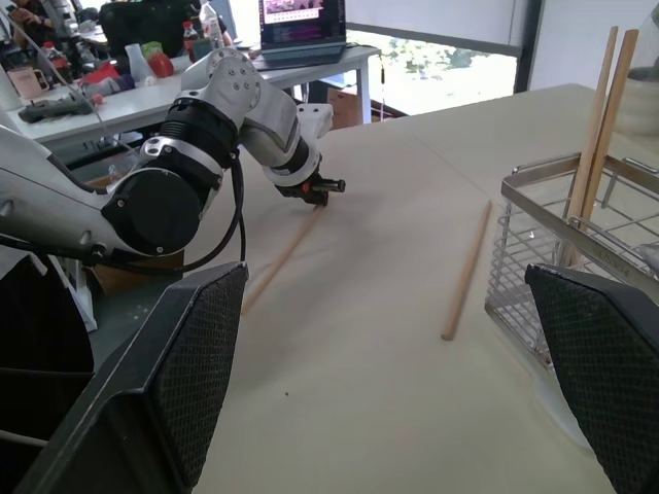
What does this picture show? A white and black robot arm reaches over a pale table with wooden sticks lying on it and a metal wire basket to one side.
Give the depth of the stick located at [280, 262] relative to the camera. About 0.447 metres.
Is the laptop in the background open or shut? Open
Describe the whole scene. A pale tabletop holds a couple of loose wooden sticks and a wire basket with more sticks standing in it, while a white and black robot arm reaches in from the left. Dark gripper fingers frame the bottom of the view. Behind, there is a cluttered white desk with a laptop, near a bright window with a blind partly lowered.
